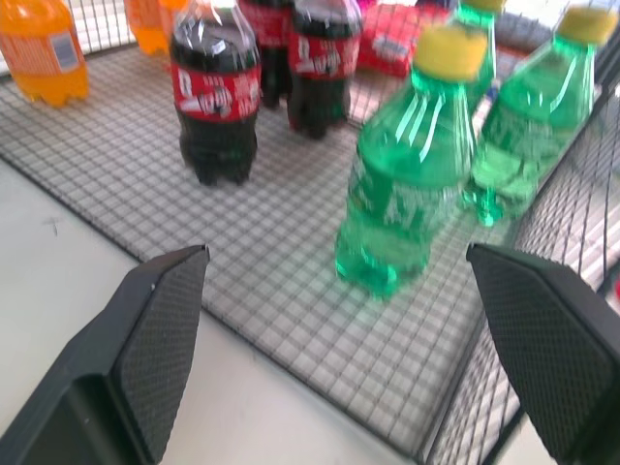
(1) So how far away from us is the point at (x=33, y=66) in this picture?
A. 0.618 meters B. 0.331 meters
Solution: B
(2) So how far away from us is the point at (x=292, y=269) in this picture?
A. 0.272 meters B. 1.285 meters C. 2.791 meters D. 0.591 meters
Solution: A
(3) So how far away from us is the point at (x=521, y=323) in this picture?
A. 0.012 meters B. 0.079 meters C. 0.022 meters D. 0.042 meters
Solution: B
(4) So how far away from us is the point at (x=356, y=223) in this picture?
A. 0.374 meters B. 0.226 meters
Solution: B
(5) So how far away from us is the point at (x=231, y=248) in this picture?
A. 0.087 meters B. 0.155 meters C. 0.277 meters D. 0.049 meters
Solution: C
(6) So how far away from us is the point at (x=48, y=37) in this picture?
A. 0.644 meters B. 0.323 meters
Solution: B
